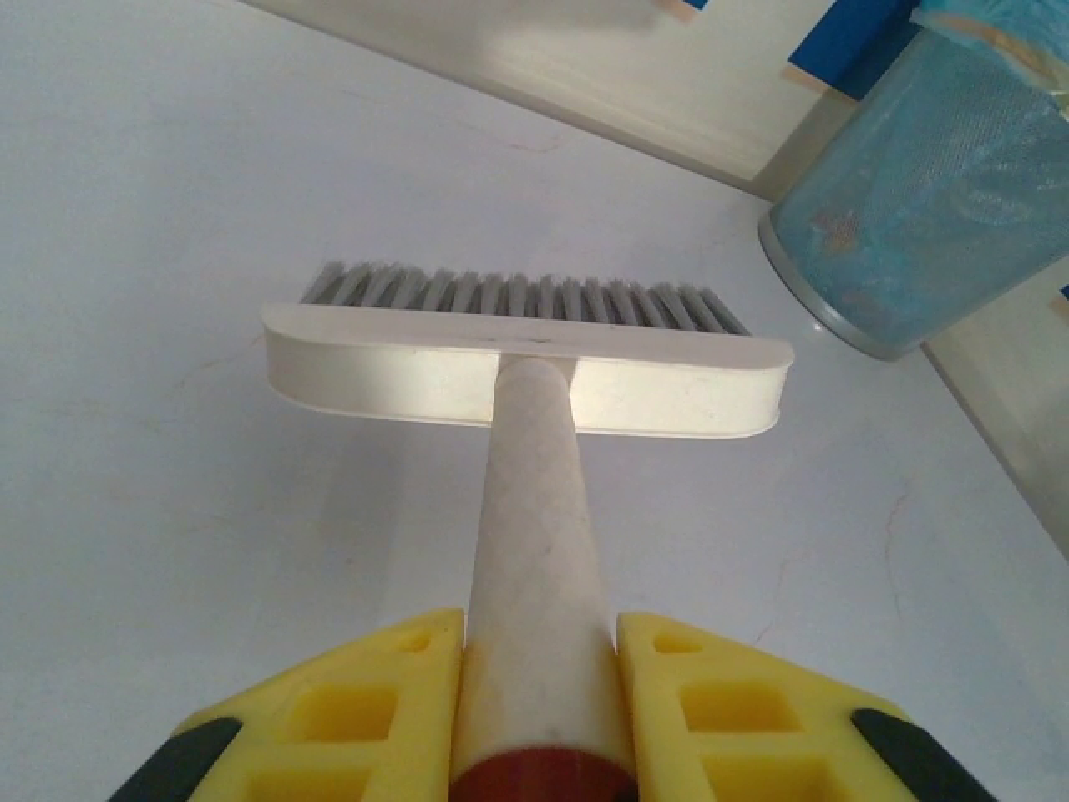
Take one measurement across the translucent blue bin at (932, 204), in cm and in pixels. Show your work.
Actual size ≈ 20.7 cm
Edges: (842, 131), (1020, 280)
Size in the image = √((1020 - 842)² + (280 - 131)²) = 232 px
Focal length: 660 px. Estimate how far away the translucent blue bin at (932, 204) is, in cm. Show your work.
Distance from the camera = focal length · actual size / size in the image = 660 · 20.7 / 232 = 58.9 cm
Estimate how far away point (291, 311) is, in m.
0.187
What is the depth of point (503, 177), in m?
0.503
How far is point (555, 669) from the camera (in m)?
0.080
